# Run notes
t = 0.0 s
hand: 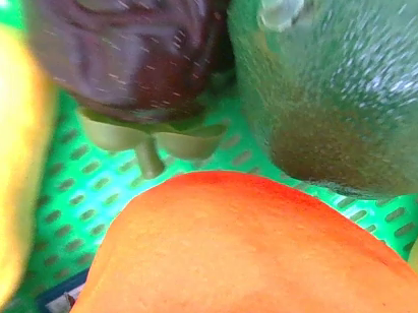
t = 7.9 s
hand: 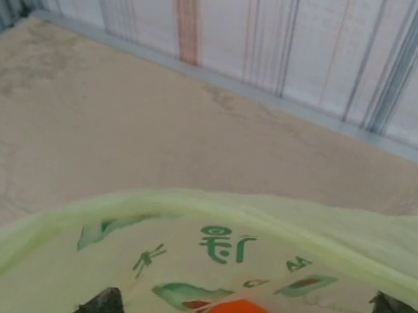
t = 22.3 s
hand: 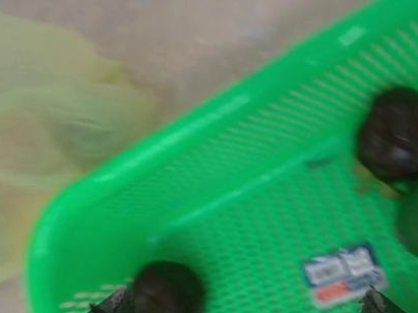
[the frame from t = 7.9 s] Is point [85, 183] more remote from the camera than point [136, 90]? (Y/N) N
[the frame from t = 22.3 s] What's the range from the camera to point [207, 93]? about 13.8 inches
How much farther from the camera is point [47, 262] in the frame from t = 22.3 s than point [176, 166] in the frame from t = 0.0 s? 5.8 inches
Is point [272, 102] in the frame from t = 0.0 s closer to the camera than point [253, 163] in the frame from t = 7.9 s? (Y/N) Y
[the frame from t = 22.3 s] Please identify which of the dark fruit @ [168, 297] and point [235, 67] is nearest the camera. the dark fruit @ [168, 297]
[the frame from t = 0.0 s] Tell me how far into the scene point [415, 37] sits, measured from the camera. about 2.4 inches
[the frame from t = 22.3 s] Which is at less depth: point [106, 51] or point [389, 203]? point [389, 203]
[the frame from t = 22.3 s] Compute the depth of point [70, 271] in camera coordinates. about 11.6 inches
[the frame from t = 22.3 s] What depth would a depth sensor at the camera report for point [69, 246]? about 11.7 inches
